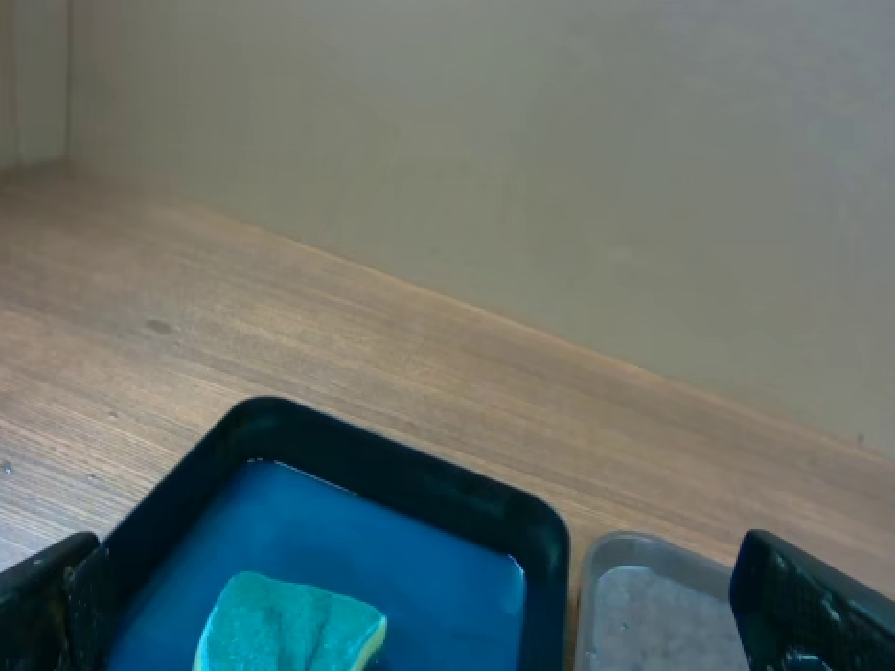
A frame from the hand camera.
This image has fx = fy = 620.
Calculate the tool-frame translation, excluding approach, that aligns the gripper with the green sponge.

0.049 meters to the left / 0.127 meters down.

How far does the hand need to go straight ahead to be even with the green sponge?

0.089 meters.

